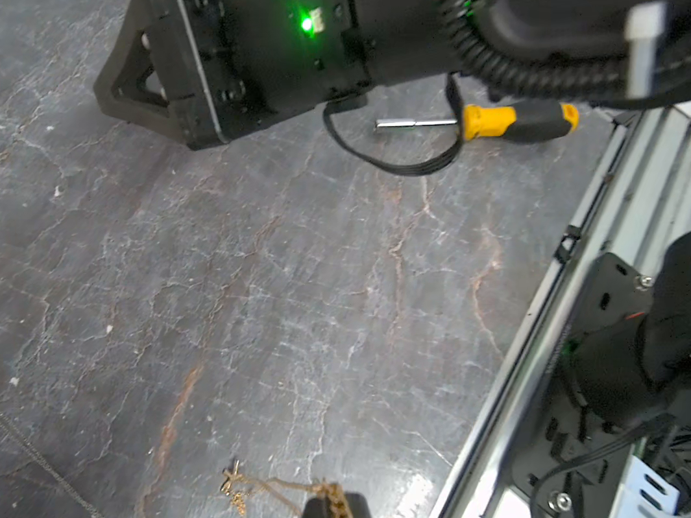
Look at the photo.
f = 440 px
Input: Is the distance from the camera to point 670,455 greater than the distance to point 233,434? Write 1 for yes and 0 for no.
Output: 1
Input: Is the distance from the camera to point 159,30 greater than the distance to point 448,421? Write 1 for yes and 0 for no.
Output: 0
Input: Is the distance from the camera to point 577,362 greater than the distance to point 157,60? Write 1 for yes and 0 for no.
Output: 1
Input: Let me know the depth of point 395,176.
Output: I'd say 34.8 cm.
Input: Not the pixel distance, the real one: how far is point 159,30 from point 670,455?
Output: approx 39.8 cm
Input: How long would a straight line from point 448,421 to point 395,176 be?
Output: Best guess: 17.5 cm.
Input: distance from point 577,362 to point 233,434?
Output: roughly 23.0 cm
